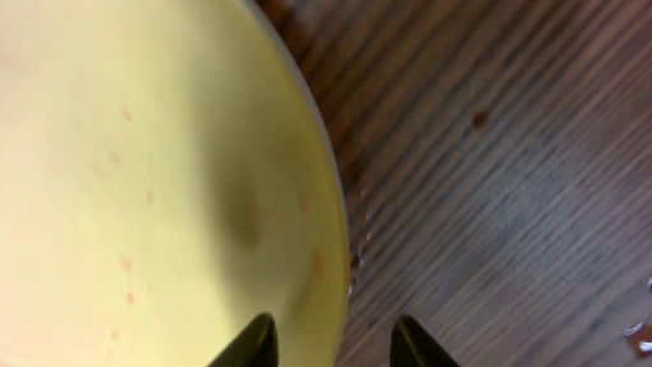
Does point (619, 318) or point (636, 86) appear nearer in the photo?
point (636, 86)

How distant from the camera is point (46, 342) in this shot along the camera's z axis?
0.13 metres

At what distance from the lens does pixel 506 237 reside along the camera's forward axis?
123 mm

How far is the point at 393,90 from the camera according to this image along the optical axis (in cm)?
10.9

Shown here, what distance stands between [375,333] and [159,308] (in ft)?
0.23

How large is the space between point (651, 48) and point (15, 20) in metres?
0.16

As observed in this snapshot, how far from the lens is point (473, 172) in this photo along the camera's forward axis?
0.12 meters

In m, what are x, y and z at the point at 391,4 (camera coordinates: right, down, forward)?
(0.016, -0.044, 0.101)

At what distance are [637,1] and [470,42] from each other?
4.0 cm

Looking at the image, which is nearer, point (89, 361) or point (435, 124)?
point (435, 124)

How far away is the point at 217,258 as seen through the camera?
0.12 m

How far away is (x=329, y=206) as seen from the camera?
10.7 centimetres

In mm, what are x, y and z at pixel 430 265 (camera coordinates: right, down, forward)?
(33, 26, 128)

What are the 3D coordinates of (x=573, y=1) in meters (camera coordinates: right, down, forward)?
(0.060, -0.044, 0.098)

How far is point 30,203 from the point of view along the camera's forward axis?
117 millimetres

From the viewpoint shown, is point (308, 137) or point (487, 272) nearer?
point (308, 137)

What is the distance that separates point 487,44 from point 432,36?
0.01m

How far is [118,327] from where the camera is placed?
130 millimetres

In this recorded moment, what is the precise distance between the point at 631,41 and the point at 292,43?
8.5cm

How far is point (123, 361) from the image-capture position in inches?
5.24

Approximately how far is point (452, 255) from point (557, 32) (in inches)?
2.66
